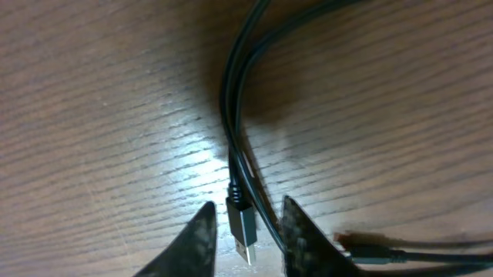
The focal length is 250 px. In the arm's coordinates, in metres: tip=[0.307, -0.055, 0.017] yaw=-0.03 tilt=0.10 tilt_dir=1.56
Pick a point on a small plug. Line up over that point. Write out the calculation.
Small plug: at (240, 211)
Spot straight below the gripper: (244, 201)
Offset right in the image: about -0.002 m
Offset up in the image: about -0.003 m
Image right, in the arm's axes = (cos(yaw), sin(yaw)) = (cos(-0.03), sin(-0.03)) = (1.000, -0.030)
Image up, in the arm's axes = (-sin(yaw), cos(yaw)) = (0.030, 1.000)
Move = offset right * image right + offset up * image up = -0.002 * (1.000, -0.030) + (-0.003) * (0.030, 1.000) = (-0.002, -0.003) m
New position = tip + move = (0.307, -0.055) + (-0.002, -0.003) = (0.305, -0.058) m
Length of the move = sqrt((-0.002)^2 + (-0.003)^2) = 0.004 m
Lined up before the move (within 0.02 m)? 0.004 < 0.02, so yes
